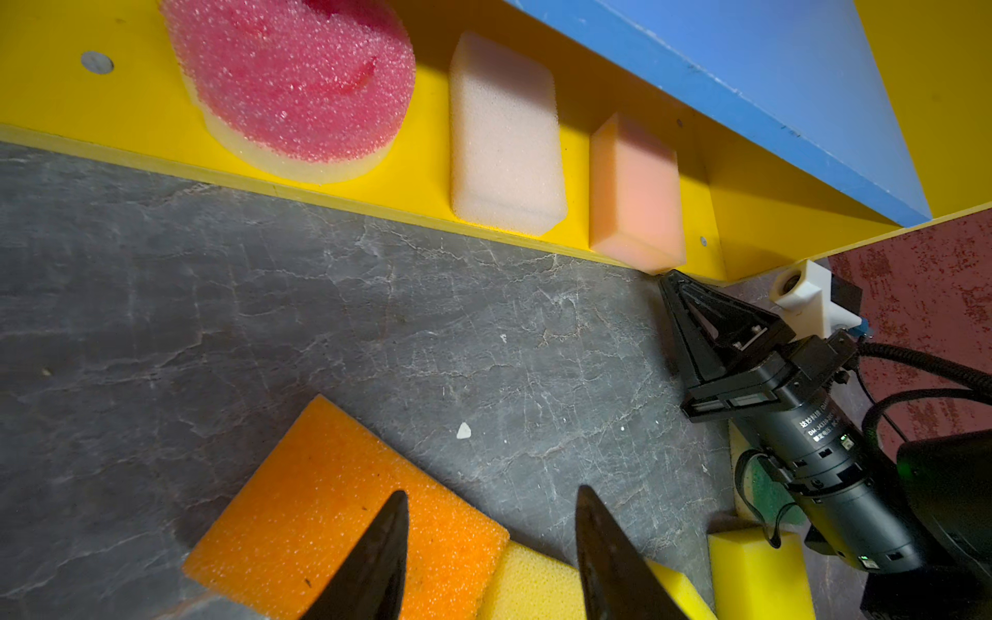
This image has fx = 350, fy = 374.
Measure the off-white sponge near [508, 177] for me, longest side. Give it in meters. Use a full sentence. At full length, the off-white sponge near [508, 177] measures close to 0.115 meters.
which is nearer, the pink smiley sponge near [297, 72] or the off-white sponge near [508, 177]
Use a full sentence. Between the off-white sponge near [508, 177] and the pink smiley sponge near [297, 72], the nearer to the camera turns out to be the pink smiley sponge.
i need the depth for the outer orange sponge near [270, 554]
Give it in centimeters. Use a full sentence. Looking through the camera, the outer orange sponge near [270, 554] is about 13.7 centimeters away.
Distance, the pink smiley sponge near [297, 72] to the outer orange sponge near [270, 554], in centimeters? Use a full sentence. The vector from the pink smiley sponge near [297, 72] to the outer orange sponge near [270, 554] has a length of 18.6 centimeters.
